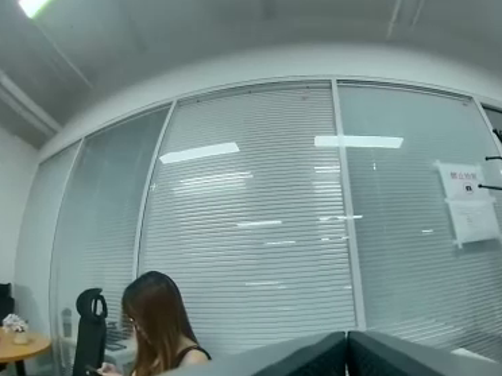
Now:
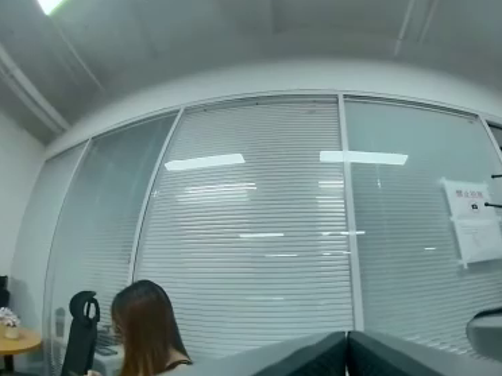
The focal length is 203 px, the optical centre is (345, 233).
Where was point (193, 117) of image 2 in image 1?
[186, 109]
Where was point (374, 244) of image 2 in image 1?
[371, 227]
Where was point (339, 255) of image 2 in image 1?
[337, 238]
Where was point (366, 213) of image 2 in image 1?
[363, 197]
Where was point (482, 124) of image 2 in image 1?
[476, 106]
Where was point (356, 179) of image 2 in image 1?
[352, 164]
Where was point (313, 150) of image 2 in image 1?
[308, 136]
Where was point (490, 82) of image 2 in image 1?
[484, 64]
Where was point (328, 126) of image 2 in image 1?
[322, 111]
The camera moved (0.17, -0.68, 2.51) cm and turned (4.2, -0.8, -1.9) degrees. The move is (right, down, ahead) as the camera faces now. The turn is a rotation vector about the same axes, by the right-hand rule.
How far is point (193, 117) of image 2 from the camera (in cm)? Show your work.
In image 1: (186, 109)
Lens distortion: too large to triangulate
Depth ≈ 102.0 cm
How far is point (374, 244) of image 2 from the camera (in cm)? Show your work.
In image 1: (371, 227)
Lens distortion: small
With the camera's turn undone = (371, 227) rotated by (-4.2, 0.8, 1.9) degrees = (374, 243)
Shift in y = 243 - 244 = -1 px, too small to triangulate
Depth ≈ 88.5 cm
